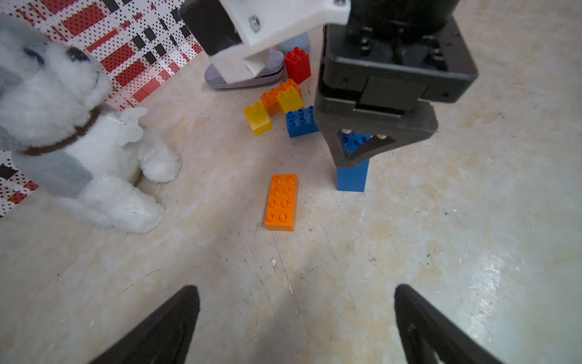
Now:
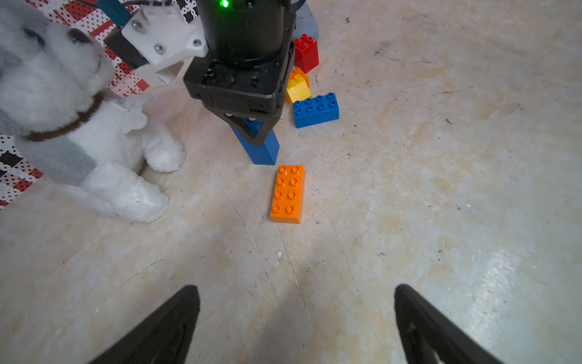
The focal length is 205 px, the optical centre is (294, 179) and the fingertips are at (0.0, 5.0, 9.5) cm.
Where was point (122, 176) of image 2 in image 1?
[118, 187]
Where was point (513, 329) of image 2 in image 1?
[499, 329]
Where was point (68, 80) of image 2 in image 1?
[66, 96]
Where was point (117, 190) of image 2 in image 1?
[113, 202]
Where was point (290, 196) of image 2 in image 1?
[284, 204]
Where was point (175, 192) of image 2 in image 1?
[171, 202]
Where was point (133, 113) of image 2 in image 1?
[130, 126]
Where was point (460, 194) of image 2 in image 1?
[447, 199]
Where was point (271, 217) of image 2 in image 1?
[265, 225]
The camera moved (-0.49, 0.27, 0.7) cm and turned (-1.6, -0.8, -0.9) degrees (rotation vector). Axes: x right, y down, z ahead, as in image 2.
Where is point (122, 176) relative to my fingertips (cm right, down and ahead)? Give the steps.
Same point in image 1: (118, 187)
Lens distortion: small
With the camera's turn undone = (118, 187) rotated by (1.6, 0.8, 0.9) degrees = (123, 179)
Parallax in y = 179 - 176 = 3 px, too small to triangulate
Depth by eye: about 24.5 cm
Right of the camera = (x - centre x) * depth / focal length = (122 - 294) * 24.5 / 205 = -20.6 cm
Down from the camera = (y - centre y) * depth / focal length = (176 - 179) * 24.5 / 205 = -0.4 cm
Offset = (right, down, depth) - fingertips = (-20.6, -0.4, 24.5) - (0.0, 5.0, 9.5) = (-20.6, -5.4, 15.0) cm
If I closed now, would that point be between the fingertips? no
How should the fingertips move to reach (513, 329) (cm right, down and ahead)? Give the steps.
Same point in image 1: (499, 329)
Lens distortion: small
With the camera's turn undone = (499, 329) rotated by (1.6, 0.8, 0.9) degrees = (498, 326)
Parallax in x = 498 - 513 = -15 px
Pixels from centre = 498 - 294 = 204 px
Depth = (focal length * move right - pixels from centre * move ahead) / parallax = (205 * (-0.49) - 204 * 0.7) / (-15) = (-100.45 - 142.8) / (-15) = -243.25 / (-15) = 16.2 cm
Right of the camera: about 17.4 cm
Down from the camera: about 11.2 cm
Offset = (right, down, depth) - fingertips = (17.4, 11.2, 16.2) - (0.0, 5.0, 9.5) = (17.4, 6.2, 6.7) cm
If I closed now, would that point be between the fingertips? no
